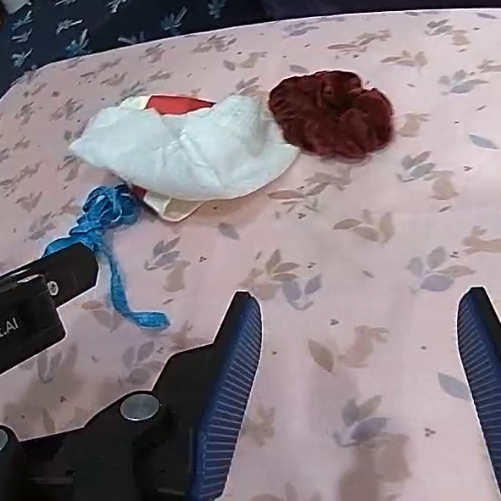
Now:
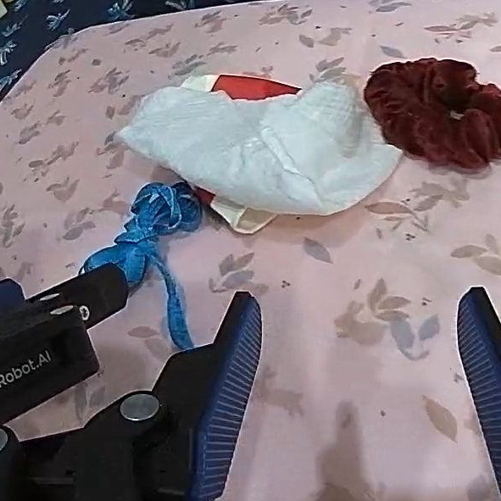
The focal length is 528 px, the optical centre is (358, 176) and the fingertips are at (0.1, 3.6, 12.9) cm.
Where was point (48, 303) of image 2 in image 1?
[16, 277]
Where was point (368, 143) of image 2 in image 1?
[271, 144]
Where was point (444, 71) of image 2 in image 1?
[333, 81]
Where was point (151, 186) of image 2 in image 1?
[98, 189]
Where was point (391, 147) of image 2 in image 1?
[289, 146]
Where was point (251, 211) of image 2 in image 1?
[175, 201]
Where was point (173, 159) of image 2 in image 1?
[112, 163]
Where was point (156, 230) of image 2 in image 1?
[102, 223]
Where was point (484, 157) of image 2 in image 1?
[362, 148]
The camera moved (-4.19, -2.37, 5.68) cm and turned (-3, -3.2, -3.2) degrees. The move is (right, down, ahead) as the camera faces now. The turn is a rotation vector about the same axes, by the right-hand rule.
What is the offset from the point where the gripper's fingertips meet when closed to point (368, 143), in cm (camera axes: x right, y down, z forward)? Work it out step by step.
Match in image 1: (271, 144)
Lens distortion: small
With the camera's turn undone = (271, 144) rotated by (3, 3.2, 3.2) degrees = (303, 113)
Shift in x = 303 - 368 = -65 px
Pixels from centre = 303 - 358 = -55 px
Depth = (focal length × move right - pixels from centre × move ahead) / shift = (528 × (-4.19) - (-55) × 5.68) / (-65) = (-2212.32 - (-312.4)) / (-65) = -1899.92 / (-65) = 29.2 cm
Right of the camera = (x - centre x) × depth / focal length = (368 - 358) × 29.2 / 528 = 0.6 cm
Down from the camera = (y - centre y) × depth / focal length = (143 - 176) × 29.2 / 528 = -1.8 cm
From the fingertips = (right, down, depth) - fingertips = (0.6, -1.8, 29.2) - (0.1, 3.6, 12.9) = (0.5, -5.4, 16.3) cm
Would closing now pinch that exact spot? no
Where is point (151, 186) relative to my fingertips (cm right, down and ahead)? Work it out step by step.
Match in image 1: (98, 189)
Lens distortion: large, but it mostly cancels out here
With the camera's turn undone = (98, 189) rotated by (3, 3.2, 3.2) degrees = (134, 148)
Shift in y = 148 - 186 = -38 px
Pixels from centre = 148 - 176 = -28 px
Depth = (focal length × move down - pixels from centre × move ahead) / shift = (528 × (-2.37) - (-28) × 5.68) / (-38) = (-1251.36 - (-159.04)) / (-38) = -1092.32 / (-38) = 28.7 cm
Right of the camera ≈ -11.9 cm
Down from the camera ≈ 0.6 cm
From the fingertips = (right, down, depth) - fingertips = (-11.9, 0.6, 28.7) - (0.1, 3.6, 12.9) = (-12.0, -3.0, 15.8) cm
Would closing now pinch that exact spot? no
